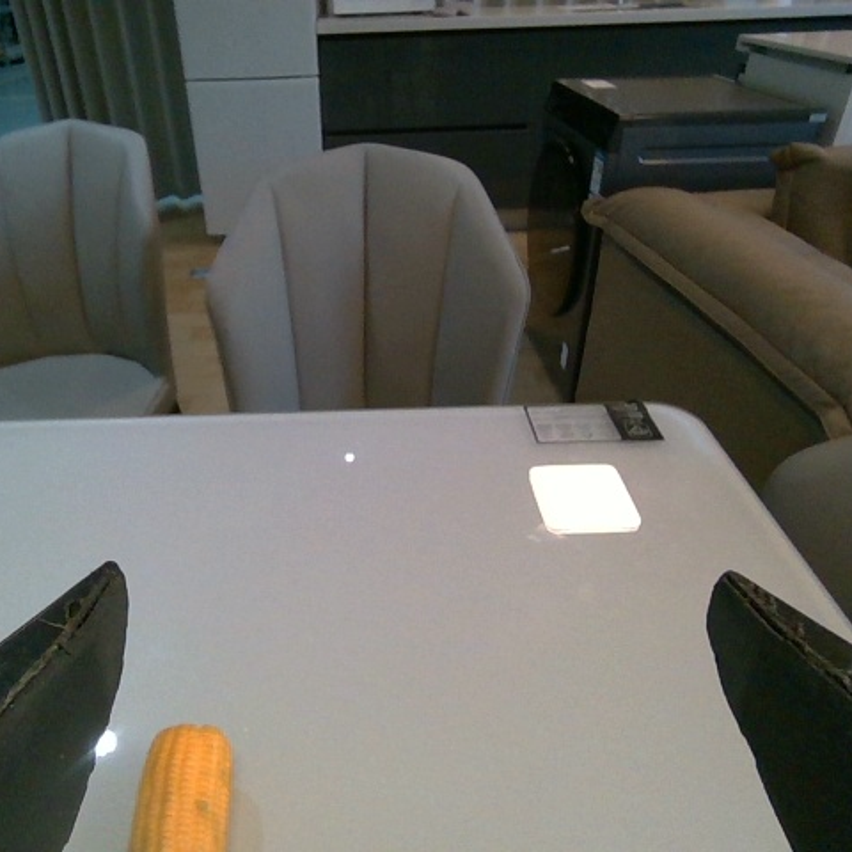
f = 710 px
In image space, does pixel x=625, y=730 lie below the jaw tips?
Yes.
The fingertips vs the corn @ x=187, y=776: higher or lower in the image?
In the image, the fingertips appear higher than the corn @ x=187, y=776.
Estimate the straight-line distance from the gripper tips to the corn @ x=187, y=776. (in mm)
Distance from the claw tips to the corn @ x=187, y=776 is estimated at 337 mm.
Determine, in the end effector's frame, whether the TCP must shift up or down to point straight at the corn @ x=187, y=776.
For pointing at the corn @ x=187, y=776, the required vertical shift in the gripper's frame is down.
